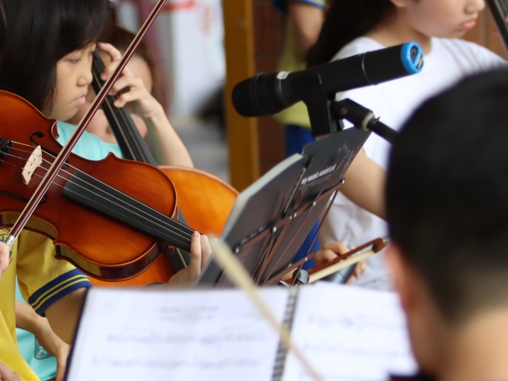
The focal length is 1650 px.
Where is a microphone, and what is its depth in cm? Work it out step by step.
Location: (324, 80)
Edge pixels: (233, 101), (421, 54)
Size in the image = sqrt((421 - 233)**2 + (101 - 54)**2) = 194 px
Physical size ~ 24.2 cm
Distance from the camera = focal length * physical size / size in the image = 1650 * 24.2 / 194 = 205.8 cm
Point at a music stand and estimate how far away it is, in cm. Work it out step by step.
Location: (286, 208)
Edge pixels: (219, 285), (355, 129)
Size in the image = sqrt((355 - 219)**2 + (285 - 129)**2) = 207 px
Physical size ~ 23.5 cm
Distance from the camera = focal length * physical size / size in the image = 1650 * 23.5 / 207 = 187.3 cm
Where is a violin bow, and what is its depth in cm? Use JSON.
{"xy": [93, 109], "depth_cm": 219.4}
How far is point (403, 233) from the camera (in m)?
1.415
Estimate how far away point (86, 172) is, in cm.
232.5
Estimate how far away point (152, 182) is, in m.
2.328
